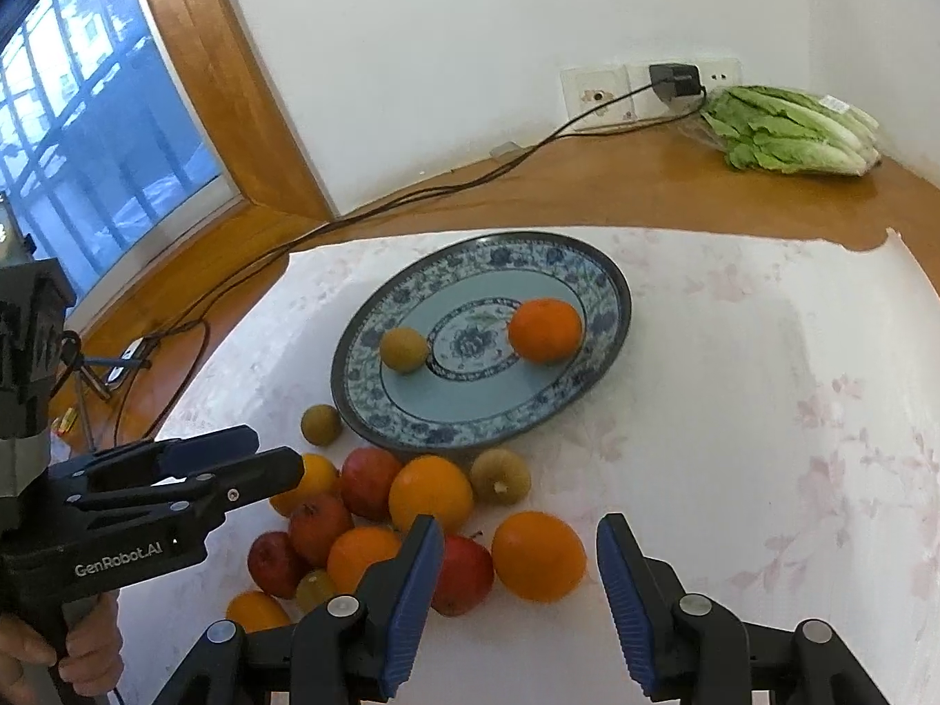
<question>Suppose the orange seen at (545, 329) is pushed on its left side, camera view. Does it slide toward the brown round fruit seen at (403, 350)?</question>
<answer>no</answer>
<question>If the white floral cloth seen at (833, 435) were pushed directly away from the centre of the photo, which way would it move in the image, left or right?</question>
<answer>right</answer>
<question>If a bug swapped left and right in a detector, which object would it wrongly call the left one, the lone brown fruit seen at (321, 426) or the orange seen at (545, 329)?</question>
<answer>the orange</answer>
